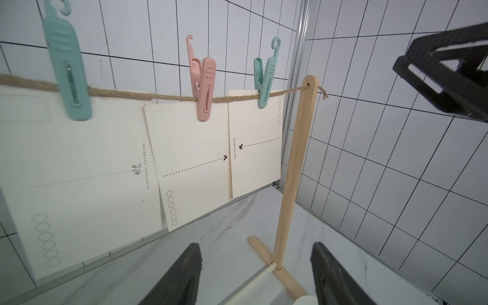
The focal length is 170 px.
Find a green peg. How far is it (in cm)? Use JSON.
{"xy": [265, 79], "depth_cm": 22.5}
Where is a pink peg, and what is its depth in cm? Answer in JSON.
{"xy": [203, 87], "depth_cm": 17.2}
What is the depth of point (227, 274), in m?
0.434
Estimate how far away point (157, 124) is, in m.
0.163
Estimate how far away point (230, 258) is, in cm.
47.2
